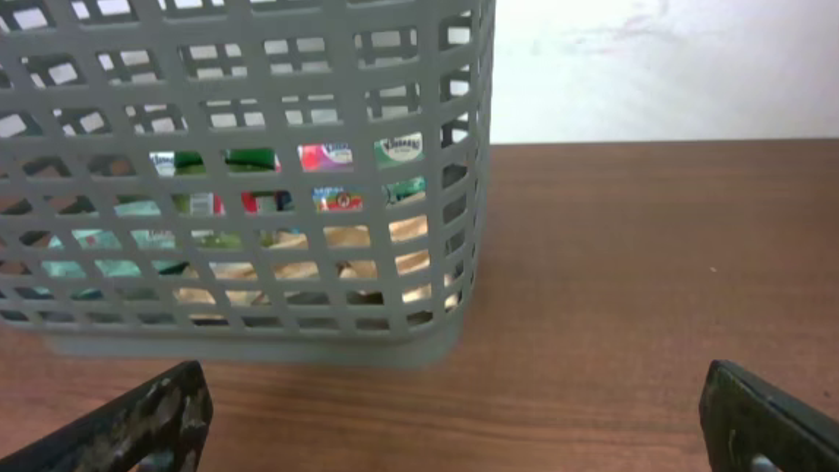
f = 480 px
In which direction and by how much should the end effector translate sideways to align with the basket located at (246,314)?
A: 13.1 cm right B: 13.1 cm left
B
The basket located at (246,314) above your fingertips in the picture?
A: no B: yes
B
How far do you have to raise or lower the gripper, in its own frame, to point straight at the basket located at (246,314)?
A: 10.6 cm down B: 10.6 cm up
A
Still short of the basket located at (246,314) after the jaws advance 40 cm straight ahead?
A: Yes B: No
B
